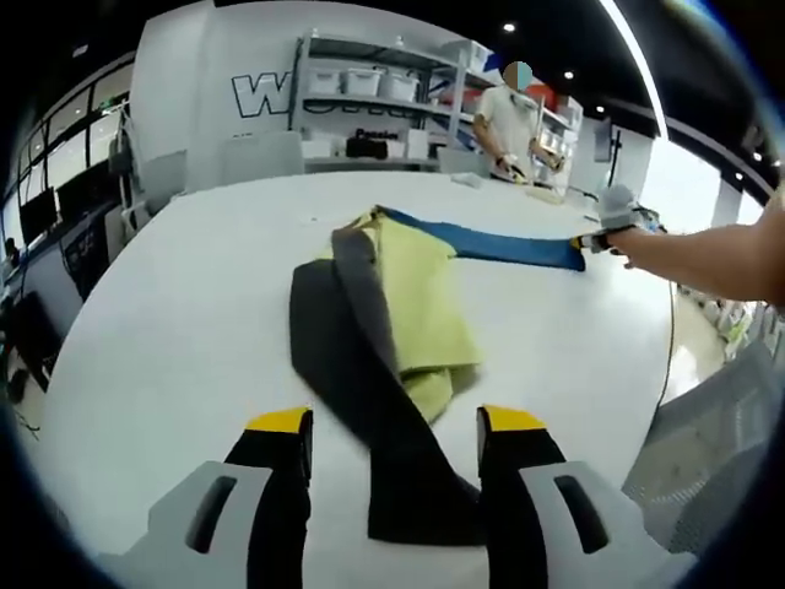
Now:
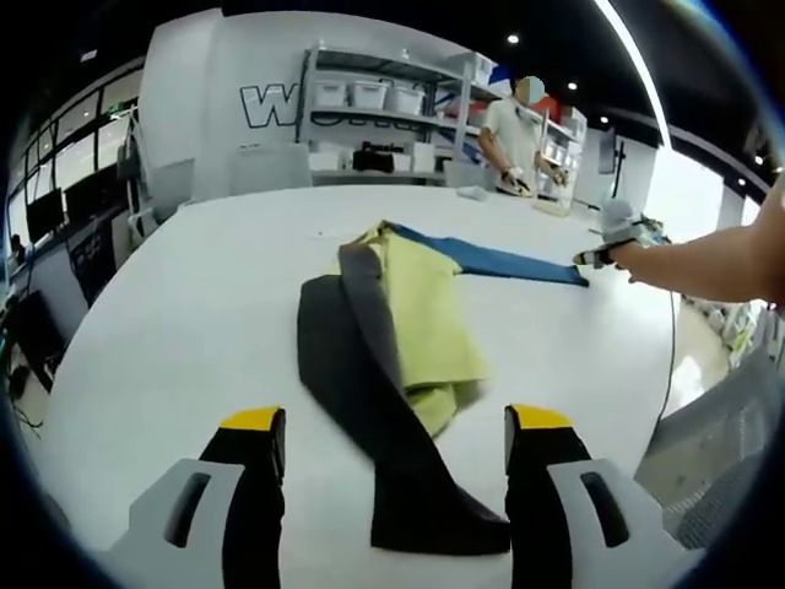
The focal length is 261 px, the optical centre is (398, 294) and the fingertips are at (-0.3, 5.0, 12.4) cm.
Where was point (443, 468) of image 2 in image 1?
[441, 455]
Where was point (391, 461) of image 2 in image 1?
[387, 448]
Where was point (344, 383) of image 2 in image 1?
[337, 368]
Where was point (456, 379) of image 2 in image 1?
[452, 364]
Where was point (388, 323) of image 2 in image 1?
[382, 307]
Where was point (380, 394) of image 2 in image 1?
[375, 379]
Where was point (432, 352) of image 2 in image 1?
[427, 337]
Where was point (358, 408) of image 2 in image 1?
[352, 393]
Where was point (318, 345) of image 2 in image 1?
[310, 330]
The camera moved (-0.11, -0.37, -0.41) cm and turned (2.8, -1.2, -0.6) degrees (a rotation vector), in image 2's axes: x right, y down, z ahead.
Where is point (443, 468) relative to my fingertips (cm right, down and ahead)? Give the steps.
In image 1: (441, 455)
Lens distortion: too large to triangulate
Depth by eye ~ 13.6 cm
Right of the camera ~ 2.9 cm
Down from the camera ~ 11.0 cm
Offset = (right, down, depth) - fingertips = (2.9, 11.0, 13.6) - (-0.3, 5.0, 12.4) = (3.2, 6.0, 1.2) cm
Between the fingers? no
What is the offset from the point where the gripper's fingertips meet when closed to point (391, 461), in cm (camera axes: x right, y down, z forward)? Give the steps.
In image 1: (387, 448)
Lens distortion: too large to triangulate
Depth by eye ~ 14.4 cm
Right of the camera ~ -0.4 cm
Down from the camera ~ 10.9 cm
Offset = (right, down, depth) - fingertips = (-0.4, 10.9, 14.4) - (-0.3, 5.0, 12.4) = (-0.1, 5.9, 2.0) cm
Between the fingers? no
